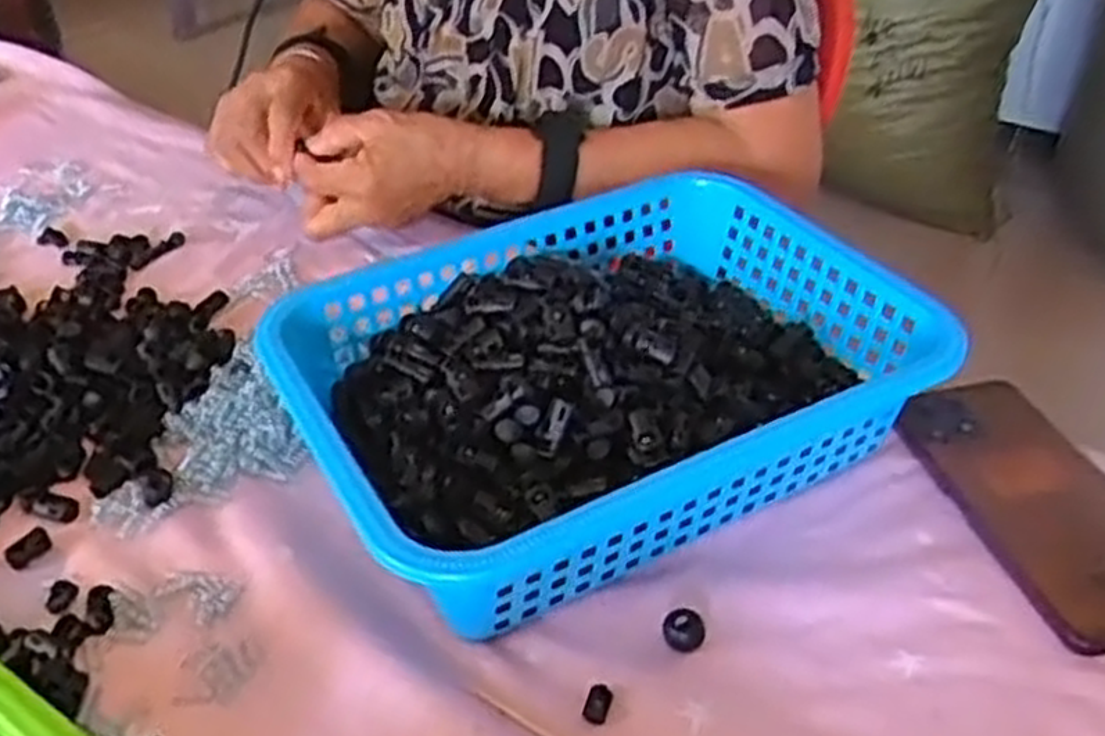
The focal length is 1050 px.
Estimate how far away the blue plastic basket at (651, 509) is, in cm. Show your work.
Edges: (363, 547), (911, 281)
Physical size ≈ 30.8 cm
Size in the image = √((911 − 363)² + (547 − 281)²) = 609 px
Depth = focal length × physical size ÷ size in the image = 1050 × 30.8 ÷ 609 = 53.1 cm
